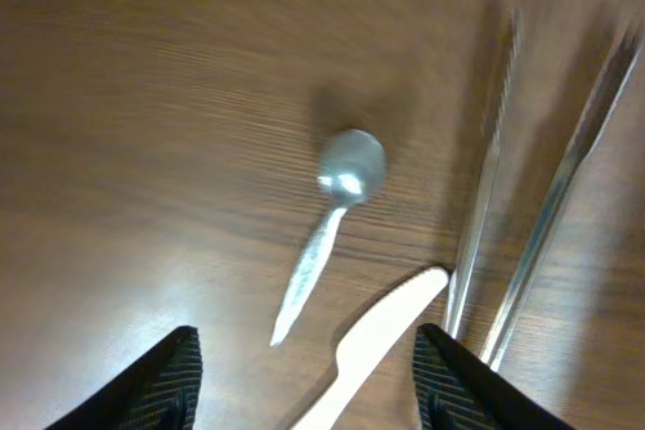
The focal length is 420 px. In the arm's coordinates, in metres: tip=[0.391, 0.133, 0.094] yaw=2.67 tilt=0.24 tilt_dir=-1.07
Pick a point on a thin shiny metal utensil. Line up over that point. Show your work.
Thin shiny metal utensil: at (353, 157)
Spot straight below the gripper: (352, 204)
Gap right in the image ≈ 0.000 m
Gap up in the image ≈ 0.022 m
Image right, in the arm's axes = (cos(yaw), sin(yaw)) = (cos(2.67), sin(2.67)) = (-0.891, 0.454)
Image up, in the arm's axes = (-sin(yaw), cos(yaw)) = (-0.454, -0.891)
Move = gap right × image right + gap up × image up = 0.000 × (-0.891, 0.454) + 0.022 × (-0.454, -0.891) = (-0.010, -0.020) m
Goal = tip + move = (0.391, 0.133) + (-0.010, -0.020) = (0.381, 0.113) m
Length of the move = √((-0.010)² + (-0.020)²) = 0.022 m
Lined up before moving (within 0.02 m)? 0.022 ≥ 0.02, so no
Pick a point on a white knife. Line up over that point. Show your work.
White knife: at (367, 341)
Spot straight below the gripper: (352, 204)
Gap right in the image ≈ 0.010 m
Gap up in the image ≈ -0.077 m
Image right, in the arm's axes = (cos(yaw), sin(yaw)) = (cos(2.67), sin(2.67)) = (-0.891, 0.454)
Image up, in the arm's axes = (-sin(yaw), cos(yaw)) = (-0.454, -0.891)
Move = gap right × image right + gap up × image up = 0.010 × (-0.891, 0.454) + (-0.077) × (-0.454, -0.891) = (0.026, 0.073) m
Goal = tip + move = (0.391, 0.133) + (0.026, 0.073) = (0.417, 0.206) m
Length of the move = √(0.026² + 0.073²) = 0.077 m
Lined up before moving (within 0.02 m)? 0.077 ≥ 0.02, so no
